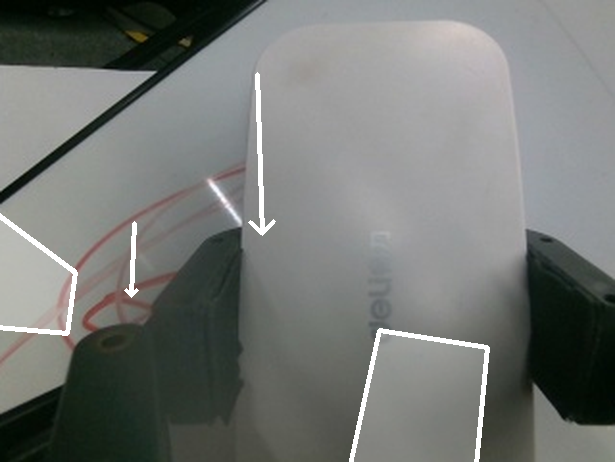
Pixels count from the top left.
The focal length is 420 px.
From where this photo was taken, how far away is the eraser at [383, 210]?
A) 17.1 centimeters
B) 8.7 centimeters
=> B) 8.7 centimeters
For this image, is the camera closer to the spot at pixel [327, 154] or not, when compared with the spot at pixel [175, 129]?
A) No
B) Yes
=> B) Yes
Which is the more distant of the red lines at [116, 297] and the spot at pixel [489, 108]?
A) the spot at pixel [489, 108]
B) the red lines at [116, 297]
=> B) the red lines at [116, 297]
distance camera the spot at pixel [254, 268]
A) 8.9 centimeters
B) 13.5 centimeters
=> A) 8.9 centimeters
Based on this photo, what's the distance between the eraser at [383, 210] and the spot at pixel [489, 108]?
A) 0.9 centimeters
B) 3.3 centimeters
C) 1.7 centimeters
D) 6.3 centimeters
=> B) 3.3 centimeters
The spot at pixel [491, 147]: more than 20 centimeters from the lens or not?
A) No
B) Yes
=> A) No
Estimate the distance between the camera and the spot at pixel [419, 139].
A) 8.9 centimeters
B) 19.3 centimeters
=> A) 8.9 centimeters
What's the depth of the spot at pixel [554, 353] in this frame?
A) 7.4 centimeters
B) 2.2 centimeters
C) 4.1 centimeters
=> A) 7.4 centimeters
